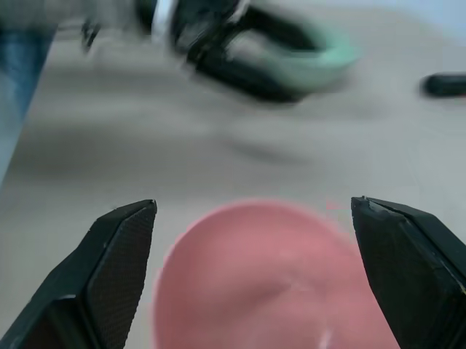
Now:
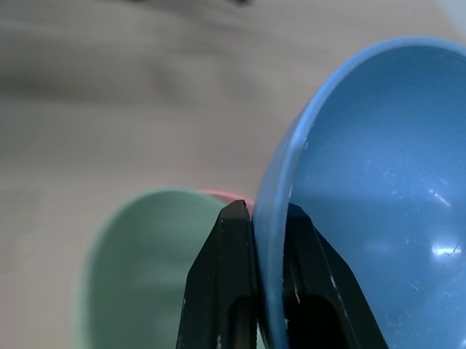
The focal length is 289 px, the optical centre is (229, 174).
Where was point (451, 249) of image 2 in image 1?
out of view
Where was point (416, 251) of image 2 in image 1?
out of view
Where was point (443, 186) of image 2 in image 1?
out of view
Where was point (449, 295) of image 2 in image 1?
out of view
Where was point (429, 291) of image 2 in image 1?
out of view
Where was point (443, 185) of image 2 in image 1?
out of view
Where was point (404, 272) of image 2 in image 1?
out of view
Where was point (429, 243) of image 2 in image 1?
out of view
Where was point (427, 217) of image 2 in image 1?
out of view
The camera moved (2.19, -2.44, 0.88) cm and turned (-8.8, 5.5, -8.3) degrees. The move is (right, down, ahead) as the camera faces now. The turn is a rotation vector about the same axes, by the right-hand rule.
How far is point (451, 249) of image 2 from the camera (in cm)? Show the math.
Same point in image 1: out of view, so can't triangulate
Depth by eye ≈ 13.7 cm
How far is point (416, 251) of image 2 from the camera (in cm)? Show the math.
Same point in image 1: out of view, so can't triangulate
Depth by eye ≈ 13.4 cm
